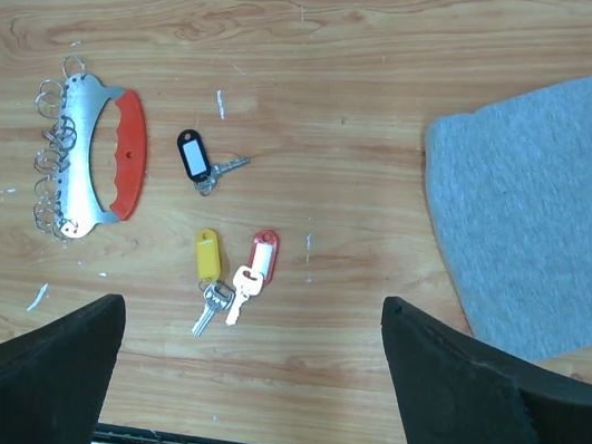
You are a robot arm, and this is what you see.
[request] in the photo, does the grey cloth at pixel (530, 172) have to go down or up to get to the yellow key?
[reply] down
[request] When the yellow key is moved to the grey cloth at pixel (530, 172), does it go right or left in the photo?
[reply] right
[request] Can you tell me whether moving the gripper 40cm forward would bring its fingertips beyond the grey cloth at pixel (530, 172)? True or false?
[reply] true
